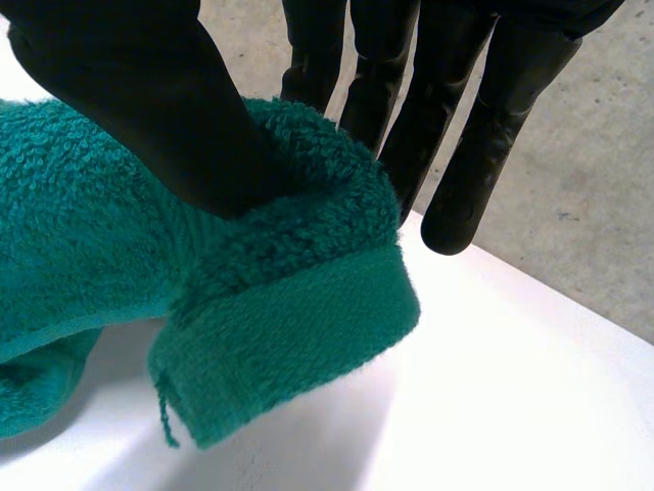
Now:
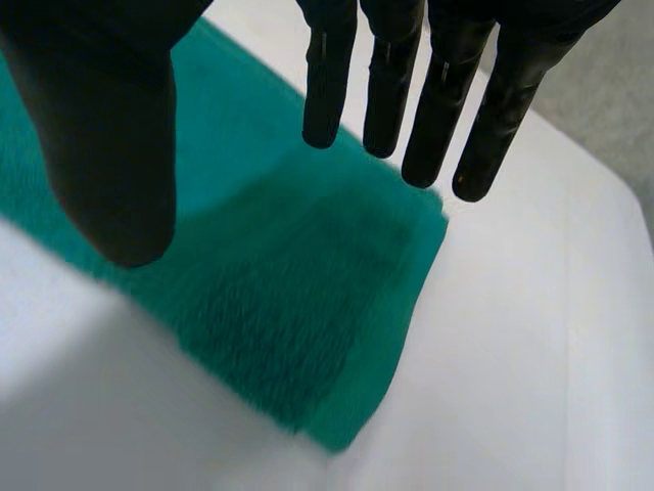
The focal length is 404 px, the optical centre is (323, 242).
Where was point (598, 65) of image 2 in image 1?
[602, 248]
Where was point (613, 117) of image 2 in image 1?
[629, 289]
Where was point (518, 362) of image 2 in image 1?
out of view
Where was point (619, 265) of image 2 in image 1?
out of view
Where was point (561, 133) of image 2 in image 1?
[585, 306]
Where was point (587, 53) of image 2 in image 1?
[589, 238]
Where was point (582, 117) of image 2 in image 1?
[601, 290]
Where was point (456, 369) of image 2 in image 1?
out of view
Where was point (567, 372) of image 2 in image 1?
out of view
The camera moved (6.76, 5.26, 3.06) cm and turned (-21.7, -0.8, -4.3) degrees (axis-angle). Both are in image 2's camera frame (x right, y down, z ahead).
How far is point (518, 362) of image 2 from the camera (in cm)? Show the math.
Match in image 1: out of view, so can't triangulate
Estimated depth ≈ 23.9 cm
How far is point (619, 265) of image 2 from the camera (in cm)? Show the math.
Match in image 1: out of view, so can't triangulate
Estimated depth ≈ 39.7 cm
